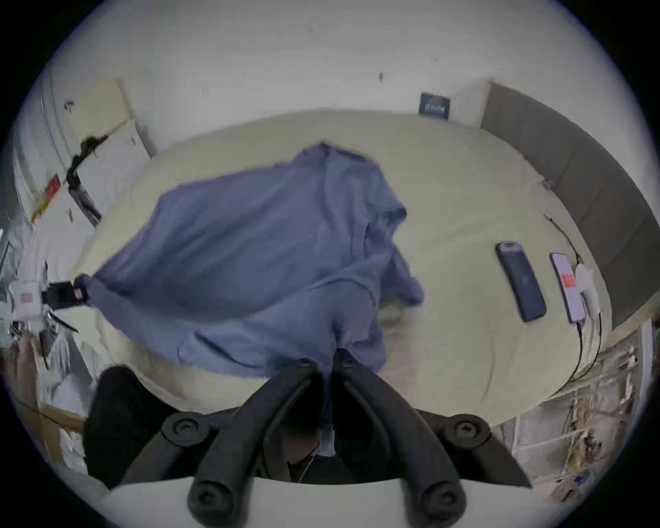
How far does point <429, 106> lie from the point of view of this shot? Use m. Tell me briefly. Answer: Around 0.736 m.
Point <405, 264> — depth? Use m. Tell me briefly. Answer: Roughly 0.259 m.
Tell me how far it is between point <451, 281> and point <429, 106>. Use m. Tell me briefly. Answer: It's about 1.066 m.
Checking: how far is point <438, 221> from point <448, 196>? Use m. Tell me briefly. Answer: Best guess: 0.088 m.
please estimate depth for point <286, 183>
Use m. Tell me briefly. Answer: Its depth is about 0.356 m.
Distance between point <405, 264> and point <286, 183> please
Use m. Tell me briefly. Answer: Close to 0.266 m.
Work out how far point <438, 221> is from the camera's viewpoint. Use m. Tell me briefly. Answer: It's roughly 0.303 m from the lens.
